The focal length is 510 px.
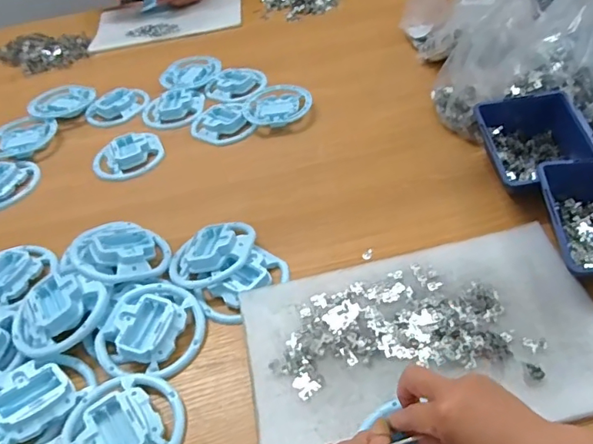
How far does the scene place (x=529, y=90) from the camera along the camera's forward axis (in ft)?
2.114

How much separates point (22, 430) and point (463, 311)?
0.412 metres

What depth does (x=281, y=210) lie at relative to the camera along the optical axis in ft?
2.120

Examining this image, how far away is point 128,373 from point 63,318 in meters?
0.091

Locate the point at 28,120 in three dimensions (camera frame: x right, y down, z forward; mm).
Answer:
(-420, -160, 854)

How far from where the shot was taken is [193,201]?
700 millimetres

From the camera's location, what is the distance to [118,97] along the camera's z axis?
0.870 m

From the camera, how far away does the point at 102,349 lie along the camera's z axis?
524 mm

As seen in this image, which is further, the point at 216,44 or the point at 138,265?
the point at 216,44

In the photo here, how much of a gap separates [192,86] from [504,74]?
49.3 centimetres

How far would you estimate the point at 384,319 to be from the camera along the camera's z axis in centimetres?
50.0

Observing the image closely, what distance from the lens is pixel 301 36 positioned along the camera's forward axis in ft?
3.178

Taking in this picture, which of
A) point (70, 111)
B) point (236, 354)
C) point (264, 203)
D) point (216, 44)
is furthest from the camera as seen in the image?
point (216, 44)

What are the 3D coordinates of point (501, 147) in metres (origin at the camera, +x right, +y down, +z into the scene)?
(0.259, -0.094, 0.617)

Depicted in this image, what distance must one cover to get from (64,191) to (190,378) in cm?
38.6

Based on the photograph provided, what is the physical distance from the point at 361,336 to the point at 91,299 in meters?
0.283

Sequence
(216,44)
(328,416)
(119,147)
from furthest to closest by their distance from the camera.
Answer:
(216,44) → (119,147) → (328,416)

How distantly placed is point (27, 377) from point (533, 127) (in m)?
0.658

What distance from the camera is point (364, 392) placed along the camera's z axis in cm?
45.3

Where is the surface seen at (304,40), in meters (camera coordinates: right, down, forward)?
(0.019, -0.342, 0.958)

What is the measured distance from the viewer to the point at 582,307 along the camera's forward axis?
464 mm

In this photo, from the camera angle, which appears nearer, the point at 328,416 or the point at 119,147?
the point at 328,416

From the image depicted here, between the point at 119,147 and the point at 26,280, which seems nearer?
the point at 26,280
